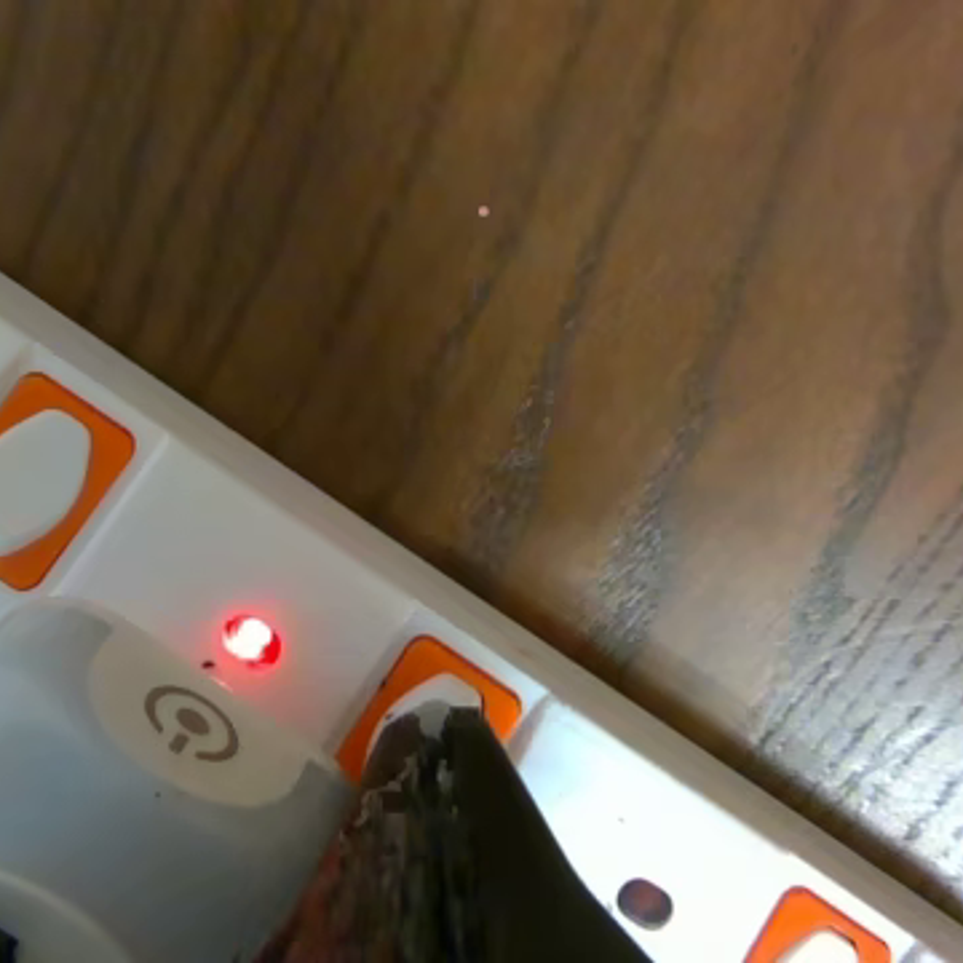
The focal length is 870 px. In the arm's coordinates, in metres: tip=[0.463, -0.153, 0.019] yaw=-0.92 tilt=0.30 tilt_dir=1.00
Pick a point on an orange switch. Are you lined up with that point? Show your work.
Orange switch: at (410, 686)
Where the gripper would land: (417, 690)
Gap right in the picture ≈ 0.000 m
Gap up in the picture ≈ 0.009 m
Picture right, in the arm's axes = (cos(yaw), sin(yaw)) = (cos(-0.92), sin(-0.92)) = (0.606, -0.796)
Picture up, in the arm's axes = (-sin(yaw), cos(yaw)) = (0.796, 0.606)
Move = gap right · picture right + gap up · picture up = 0.000 · (0.606, -0.796) + 0.009 · (0.796, 0.606) = (0.007, 0.005) m
Target = tip + move = (0.463, -0.153) + (0.007, 0.005) = (0.470, -0.148) m
Distance to move = √(0.007² + 0.005²) = 0.009 m
Lined up (within 0.02 m)? 0.009 < 0.02, so yes
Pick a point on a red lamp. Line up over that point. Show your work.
Red lamp: at (250, 640)
Where the gripper would land: (417, 690)
Gap right in the picture ≈ -0.018 m
Gap up in the picture ≈ 0.015 m
Picture right, in the arm's axes = (cos(yaw), sin(yaw)) = (cos(-0.92), sin(-0.92)) = (0.606, -0.796)
Picture up, in the arm's axes = (-sin(yaw), cos(yaw)) = (0.796, 0.606)
Move = gap right · picture right + gap up · picture up = -0.018 · (0.606, -0.796) + 0.015 · (0.796, 0.606) = (0.001, 0.023) m
Target = tip + move = (0.463, -0.153) + (0.001, 0.023) = (0.464, -0.130) m
Distance to move = √(0.001² + 0.023²) = 0.023 m
Lined up already (within 0.02 m)? 0.023 ≥ 0.02, so no
